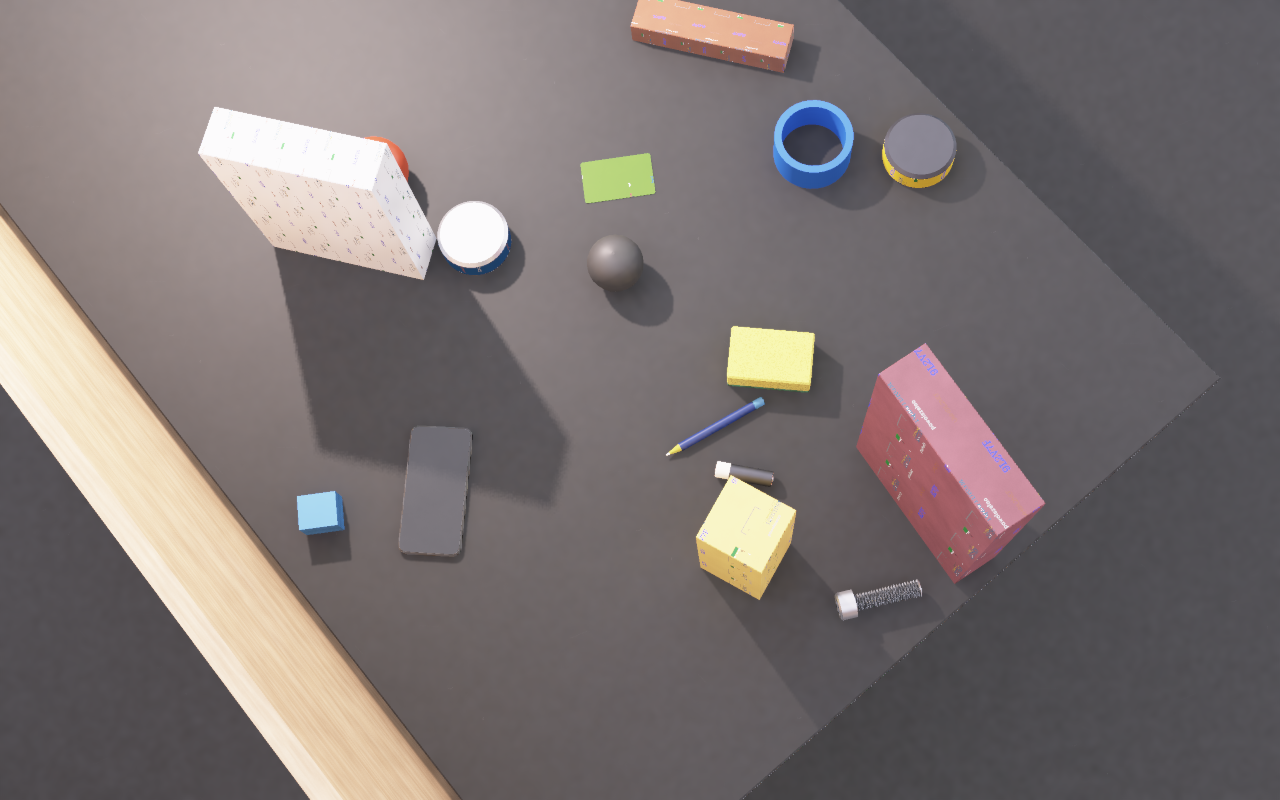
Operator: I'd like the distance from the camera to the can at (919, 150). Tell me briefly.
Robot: Depth: 1.82 metres.
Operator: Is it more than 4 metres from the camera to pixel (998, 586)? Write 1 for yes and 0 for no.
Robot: 0
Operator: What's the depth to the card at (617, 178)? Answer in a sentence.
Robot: It's about 1.87 metres away.
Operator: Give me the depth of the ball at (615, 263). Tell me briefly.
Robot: 1.77 metres from the camera.
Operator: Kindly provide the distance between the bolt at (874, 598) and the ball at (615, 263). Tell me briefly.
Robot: Best guess: 0.48 metres.
